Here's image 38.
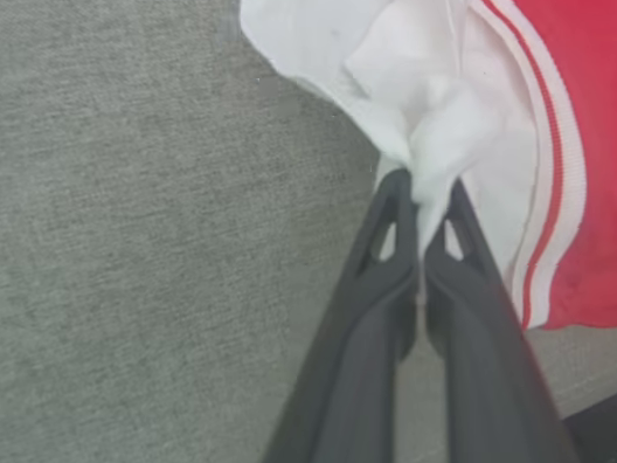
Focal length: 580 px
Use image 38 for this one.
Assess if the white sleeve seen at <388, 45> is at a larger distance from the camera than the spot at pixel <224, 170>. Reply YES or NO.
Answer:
NO.
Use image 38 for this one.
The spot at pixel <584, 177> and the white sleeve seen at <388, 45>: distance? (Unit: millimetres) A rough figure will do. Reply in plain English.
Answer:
About 73 mm apart.
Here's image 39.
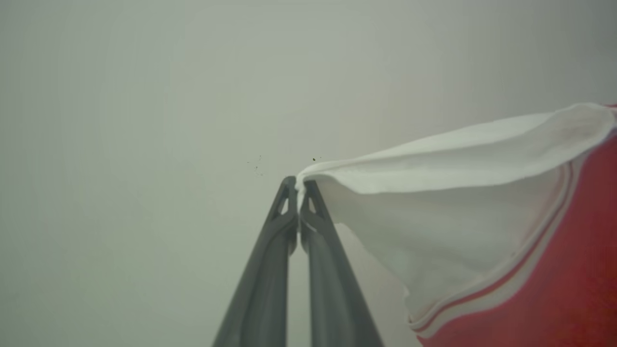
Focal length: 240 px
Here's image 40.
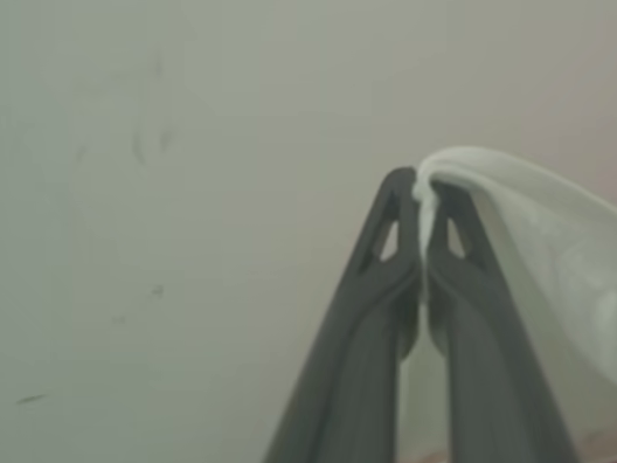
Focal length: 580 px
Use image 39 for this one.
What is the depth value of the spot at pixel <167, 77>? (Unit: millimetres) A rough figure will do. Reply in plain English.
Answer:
346 mm from the camera.
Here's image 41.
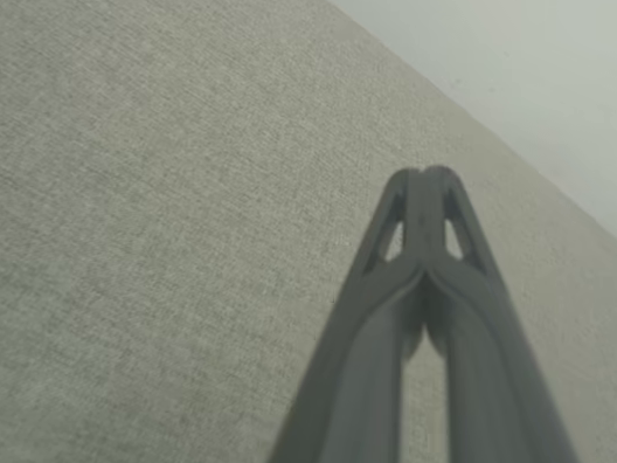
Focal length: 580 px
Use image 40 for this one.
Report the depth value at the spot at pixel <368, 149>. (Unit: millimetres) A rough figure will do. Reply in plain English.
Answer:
About 284 mm from the camera.
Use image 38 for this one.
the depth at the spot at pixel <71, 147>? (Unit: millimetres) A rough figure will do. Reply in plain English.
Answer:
I'd say 162 mm.
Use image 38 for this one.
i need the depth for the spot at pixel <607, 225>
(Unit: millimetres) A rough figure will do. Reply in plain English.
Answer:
The spot at pixel <607, 225> sits about 172 mm away.
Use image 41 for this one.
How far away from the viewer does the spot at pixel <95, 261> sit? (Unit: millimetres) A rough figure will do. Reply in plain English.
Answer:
The spot at pixel <95, 261> sits about 202 mm away.
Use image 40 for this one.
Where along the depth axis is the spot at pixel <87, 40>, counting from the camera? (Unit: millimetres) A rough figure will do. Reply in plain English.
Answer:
I'd say 264 mm.
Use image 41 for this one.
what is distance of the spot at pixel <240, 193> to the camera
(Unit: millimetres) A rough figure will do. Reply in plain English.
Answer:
Roughly 250 mm from the viewpoint.
